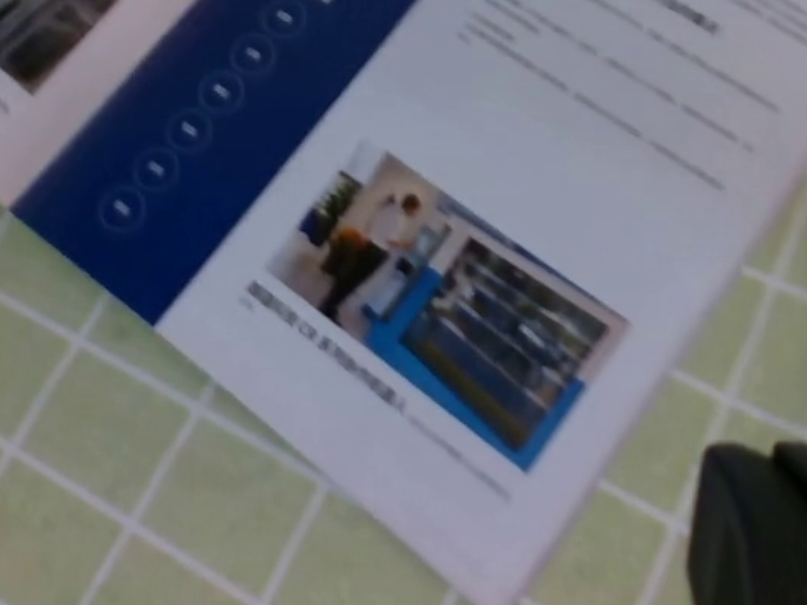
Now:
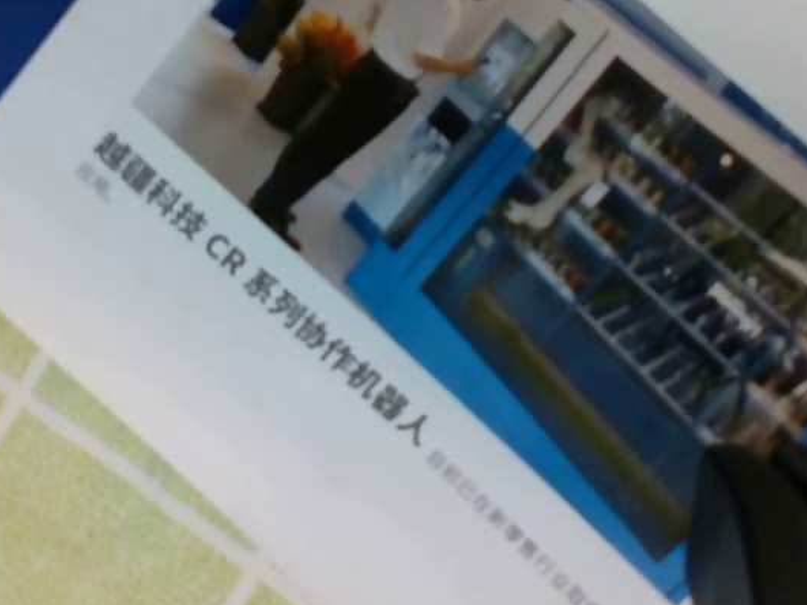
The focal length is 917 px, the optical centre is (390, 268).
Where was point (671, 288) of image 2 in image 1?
[505, 329]
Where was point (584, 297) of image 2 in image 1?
[469, 337]
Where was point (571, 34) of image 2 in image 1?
[450, 229]
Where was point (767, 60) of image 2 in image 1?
[531, 235]
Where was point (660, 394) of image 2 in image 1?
[507, 377]
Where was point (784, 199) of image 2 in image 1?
[545, 289]
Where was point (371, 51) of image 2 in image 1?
[368, 240]
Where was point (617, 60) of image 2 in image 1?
[470, 238]
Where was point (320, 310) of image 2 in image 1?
[353, 354]
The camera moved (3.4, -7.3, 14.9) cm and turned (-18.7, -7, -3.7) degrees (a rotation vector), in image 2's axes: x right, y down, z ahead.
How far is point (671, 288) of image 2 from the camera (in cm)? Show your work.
Same point in image 1: (505, 329)
Lens distortion: small
Corrected for the turn = (505, 329) rotated by (18.7, 7, 3.7) degrees = (633, 33)
Disparity in y = 33 − 288 = -255 px
Pixels from centre = 33 − 268 = -235 px
Depth = (focal length × move down − pixels from centre × move ahead) / disparity = (917 × (-7.3) − (-235) × 14.9) / (-255) = (-6694.1 − (-3501.5)) / (-255) = -3192.6 / (-255) = 12.5 cm
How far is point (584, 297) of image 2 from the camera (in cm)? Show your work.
Same point in image 1: (469, 337)
Lens distortion: small
Corrected for the turn = (469, 337) rotated by (18.7, 7, 3.7) degrees = (594, 40)
Disparity in y = 40 − 297 = -257 px
Pixels from centre = 40 − 268 = -228 px
Depth = (focal length × move down − pixels from centre × move ahead) / disparity = (917 × (-7.3) − (-228) × 14.9) / (-257) = (-6694.1 − (-3397.2)) / (-257) = -3296.9 / (-257) = 12.8 cm
